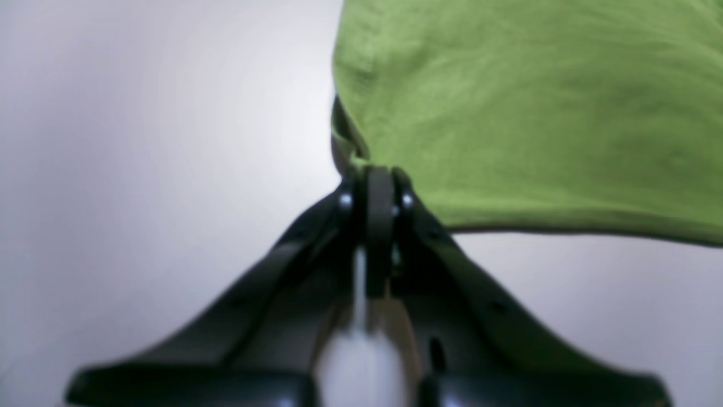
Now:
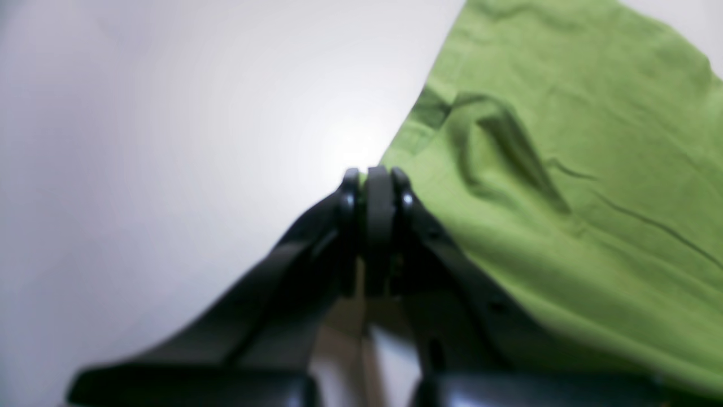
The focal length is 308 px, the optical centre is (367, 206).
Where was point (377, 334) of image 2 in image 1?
moved
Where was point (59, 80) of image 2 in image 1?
out of view
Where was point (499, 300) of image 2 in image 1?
on the gripper
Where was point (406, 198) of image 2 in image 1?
on the gripper
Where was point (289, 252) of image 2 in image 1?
on the gripper
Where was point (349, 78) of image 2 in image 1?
out of view
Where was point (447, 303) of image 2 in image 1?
on the gripper
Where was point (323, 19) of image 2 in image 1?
out of view
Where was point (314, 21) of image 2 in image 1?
out of view
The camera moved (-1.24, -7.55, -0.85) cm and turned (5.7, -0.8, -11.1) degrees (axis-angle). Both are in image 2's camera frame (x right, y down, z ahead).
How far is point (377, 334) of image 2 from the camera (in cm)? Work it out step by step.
In image 1: it moved, so can't triangulate
Depth ≈ 13.6 cm
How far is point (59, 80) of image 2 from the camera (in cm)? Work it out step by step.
In image 1: out of view, so can't triangulate
Depth ≈ 17.6 cm
